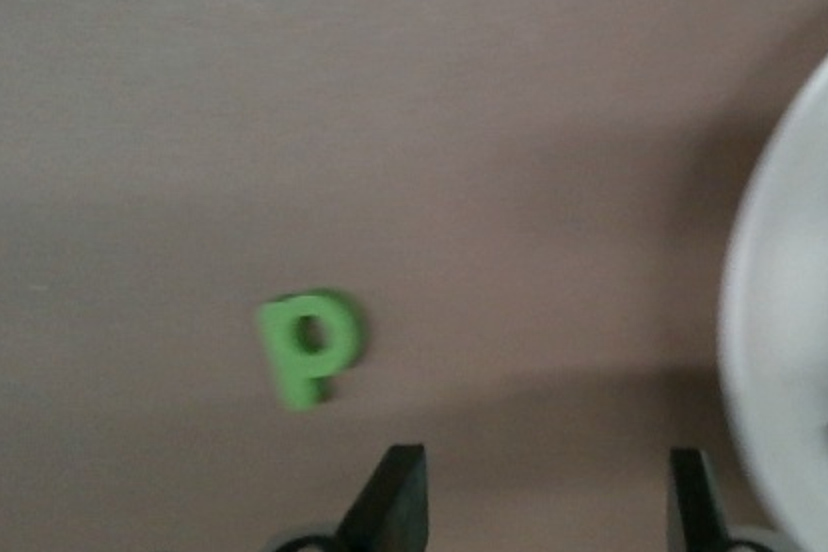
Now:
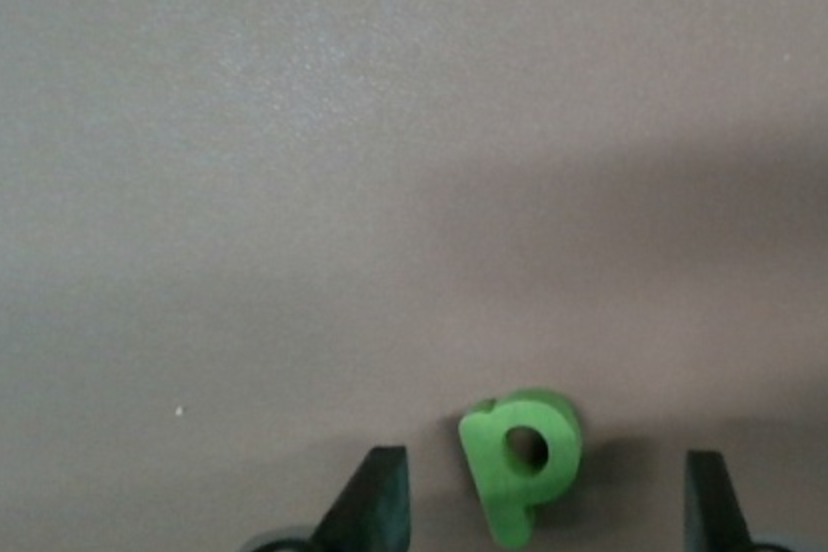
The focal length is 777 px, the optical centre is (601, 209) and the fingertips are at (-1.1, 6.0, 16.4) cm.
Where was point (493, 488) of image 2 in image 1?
[282, 362]
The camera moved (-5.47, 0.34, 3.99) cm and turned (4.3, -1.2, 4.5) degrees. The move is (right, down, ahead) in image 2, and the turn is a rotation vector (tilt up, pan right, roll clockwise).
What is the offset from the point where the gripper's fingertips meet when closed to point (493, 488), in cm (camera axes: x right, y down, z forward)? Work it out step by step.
Same point in image 1: (282, 362)
Lens distortion: small
With the camera's turn undone = (282, 362) rotated by (-4.3, 1.2, -4.5) degrees = (310, 446)
Parallax in x = 310 - 493 = -183 px
Pixels from centre = 310 - 601 = -291 px
Depth = (focal length * move right - pixels from centre * move ahead) / parallax = (777 * (-5.47) - (-291) * 3.99) / (-183) = (-4250.19 - (-1161.09)) / (-183) = -3089.1 / (-183) = 16.9 cm
Right of the camera = (x - centre x) * depth / focal length = (493 - 601) * 16.9 / 777 = -2.3 cm
Down from the camera = (y - centre y) * depth / focal length = (488 - 209) * 16.9 / 777 = 6.1 cm
From the fingertips = (right, down, depth) - fingertips = (-2.3, 6.1, 16.9) - (-1.1, 6.0, 16.4) = (-1.2, 0.1, 0.5) cm
Between the fingers? maybe
